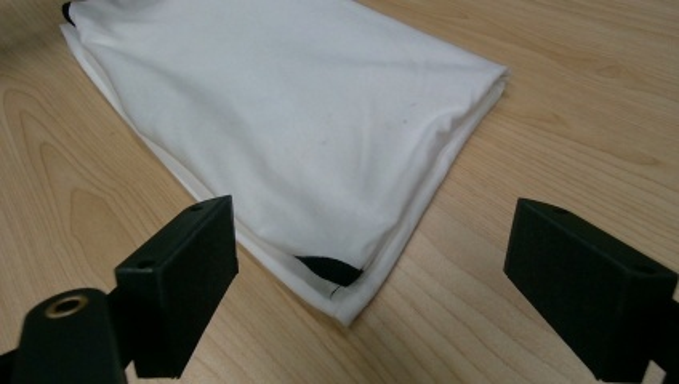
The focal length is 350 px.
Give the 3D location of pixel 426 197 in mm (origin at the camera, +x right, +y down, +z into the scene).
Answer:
(45, 2, 177)

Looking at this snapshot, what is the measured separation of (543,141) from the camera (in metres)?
0.191

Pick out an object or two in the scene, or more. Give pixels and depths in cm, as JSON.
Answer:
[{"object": "worktop", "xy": [562, 82], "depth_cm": 21.6}, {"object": "cloth", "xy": [281, 120], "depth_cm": 21.8}]

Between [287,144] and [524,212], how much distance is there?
142mm

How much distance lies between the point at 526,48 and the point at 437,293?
19.0 centimetres

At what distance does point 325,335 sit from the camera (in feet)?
0.476

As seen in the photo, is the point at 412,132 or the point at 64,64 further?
the point at 64,64

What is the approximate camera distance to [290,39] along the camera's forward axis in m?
0.265

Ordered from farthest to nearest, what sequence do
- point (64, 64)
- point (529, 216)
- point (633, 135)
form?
point (64, 64)
point (633, 135)
point (529, 216)

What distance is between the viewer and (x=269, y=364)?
14.1 cm

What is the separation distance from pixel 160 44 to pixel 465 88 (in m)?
0.242

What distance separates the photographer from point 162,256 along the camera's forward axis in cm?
6.8

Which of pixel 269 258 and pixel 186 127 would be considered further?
pixel 186 127

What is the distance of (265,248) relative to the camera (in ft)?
0.548

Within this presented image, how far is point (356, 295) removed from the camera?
149mm

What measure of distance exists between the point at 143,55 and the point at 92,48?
4.7cm

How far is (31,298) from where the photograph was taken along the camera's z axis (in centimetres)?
16.7

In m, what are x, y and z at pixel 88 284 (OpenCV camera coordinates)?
(-0.122, 0.044, 0.168)
